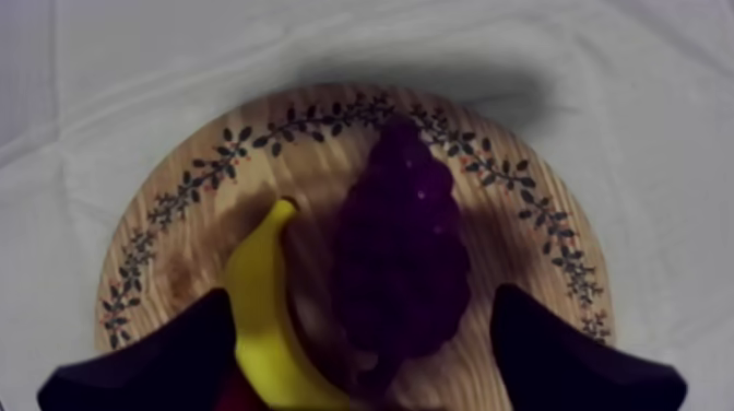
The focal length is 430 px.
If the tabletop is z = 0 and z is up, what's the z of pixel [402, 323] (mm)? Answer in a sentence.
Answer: Measured up from the tabletop, pixel [402, 323] is at 50 millimetres.
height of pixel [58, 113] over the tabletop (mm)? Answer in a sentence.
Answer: Pixel [58, 113] is 0 millimetres above the tabletop.
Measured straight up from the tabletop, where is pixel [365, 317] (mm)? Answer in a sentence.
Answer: Measured up from the tabletop, pixel [365, 317] is at 45 millimetres.
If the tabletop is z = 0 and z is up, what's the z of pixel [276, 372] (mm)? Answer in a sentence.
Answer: Measured up from the tabletop, pixel [276, 372] is at 34 millimetres.
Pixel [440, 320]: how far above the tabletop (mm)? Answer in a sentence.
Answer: Pixel [440, 320] is 46 millimetres above the tabletop.
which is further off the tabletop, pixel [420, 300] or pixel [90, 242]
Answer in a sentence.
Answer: The one that's higher is pixel [420, 300].
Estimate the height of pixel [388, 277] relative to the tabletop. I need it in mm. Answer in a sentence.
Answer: Pixel [388, 277] is 49 millimetres above the tabletop.
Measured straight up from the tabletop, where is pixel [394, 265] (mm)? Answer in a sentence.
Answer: Measured up from the tabletop, pixel [394, 265] is at 49 millimetres.
